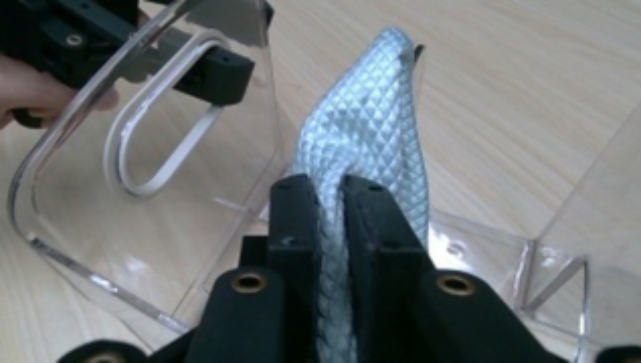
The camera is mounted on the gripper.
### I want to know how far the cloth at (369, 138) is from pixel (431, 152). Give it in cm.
~20.7 centimetres

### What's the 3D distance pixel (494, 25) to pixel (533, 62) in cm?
~5.5 centimetres

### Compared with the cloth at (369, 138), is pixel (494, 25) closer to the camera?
No

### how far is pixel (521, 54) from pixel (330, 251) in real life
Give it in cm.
~34.2 centimetres

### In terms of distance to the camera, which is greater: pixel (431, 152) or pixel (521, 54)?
Pixel (521, 54)

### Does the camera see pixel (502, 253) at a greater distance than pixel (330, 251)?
Yes

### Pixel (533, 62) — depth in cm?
~36.6 centimetres

